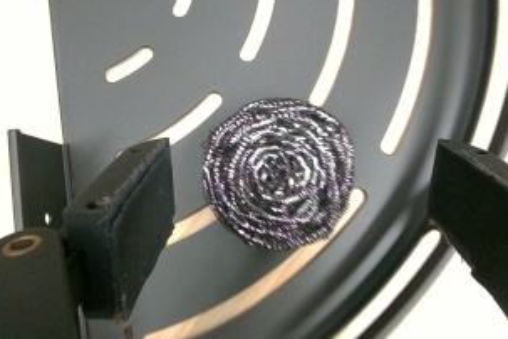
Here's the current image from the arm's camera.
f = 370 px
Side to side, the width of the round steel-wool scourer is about 55 millimeters.
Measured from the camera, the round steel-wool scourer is 129 millimeters away.
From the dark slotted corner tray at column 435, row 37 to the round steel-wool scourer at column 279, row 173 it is 116 millimeters.
